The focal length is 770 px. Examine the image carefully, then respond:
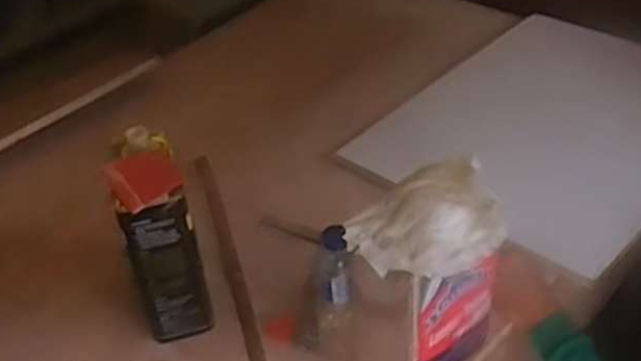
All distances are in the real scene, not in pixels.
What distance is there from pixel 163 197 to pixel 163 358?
0.246m

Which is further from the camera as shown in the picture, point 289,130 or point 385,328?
point 289,130

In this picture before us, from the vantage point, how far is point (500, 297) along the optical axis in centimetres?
105.4

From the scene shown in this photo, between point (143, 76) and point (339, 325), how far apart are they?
31.14 inches

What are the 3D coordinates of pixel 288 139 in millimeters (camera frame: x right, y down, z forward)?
(-57, -73, 1384)

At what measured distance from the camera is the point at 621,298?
1.897 metres

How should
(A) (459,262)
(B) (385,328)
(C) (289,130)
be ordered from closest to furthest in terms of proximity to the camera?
(A) (459,262) < (B) (385,328) < (C) (289,130)

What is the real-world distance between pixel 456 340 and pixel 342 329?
0.475 feet

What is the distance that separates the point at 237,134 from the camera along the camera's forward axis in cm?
142.2

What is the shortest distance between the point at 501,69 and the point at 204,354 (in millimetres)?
769

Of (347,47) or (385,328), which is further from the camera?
(347,47)

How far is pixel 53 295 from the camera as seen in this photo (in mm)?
1068

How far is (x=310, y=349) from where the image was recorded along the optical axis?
100.7 cm

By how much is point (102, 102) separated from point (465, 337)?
35.05 inches

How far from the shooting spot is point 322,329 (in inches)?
38.95

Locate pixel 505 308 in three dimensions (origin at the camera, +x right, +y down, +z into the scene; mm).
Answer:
(254, 176, 1056)

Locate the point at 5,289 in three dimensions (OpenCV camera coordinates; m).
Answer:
(-0.475, 0.165, 1.143)

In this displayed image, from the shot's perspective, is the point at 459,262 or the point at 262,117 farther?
the point at 262,117

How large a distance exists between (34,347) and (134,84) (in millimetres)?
656

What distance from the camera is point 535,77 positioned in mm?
1405

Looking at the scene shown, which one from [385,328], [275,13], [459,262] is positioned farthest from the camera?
[275,13]

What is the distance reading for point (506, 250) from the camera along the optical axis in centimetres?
104.8

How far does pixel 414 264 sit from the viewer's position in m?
0.807
